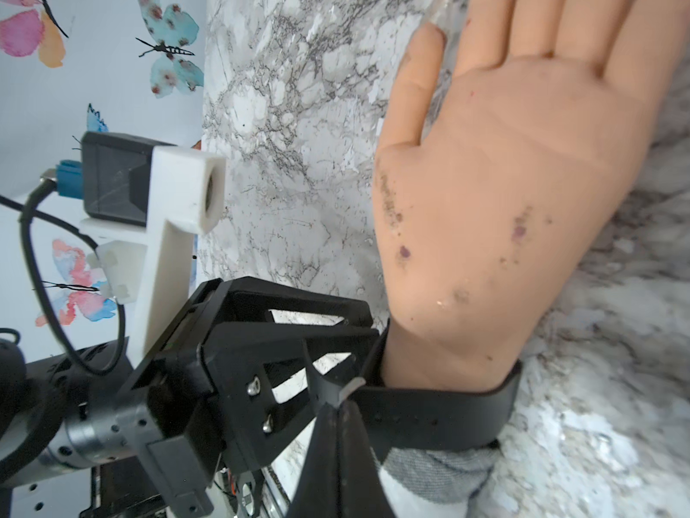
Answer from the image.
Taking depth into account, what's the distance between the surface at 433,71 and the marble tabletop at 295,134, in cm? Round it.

17 cm

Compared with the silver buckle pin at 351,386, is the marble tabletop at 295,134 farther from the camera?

Yes

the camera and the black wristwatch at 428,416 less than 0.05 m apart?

No

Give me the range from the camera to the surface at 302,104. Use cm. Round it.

25 cm

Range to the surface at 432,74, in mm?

120 mm

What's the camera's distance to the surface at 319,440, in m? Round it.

0.08 m

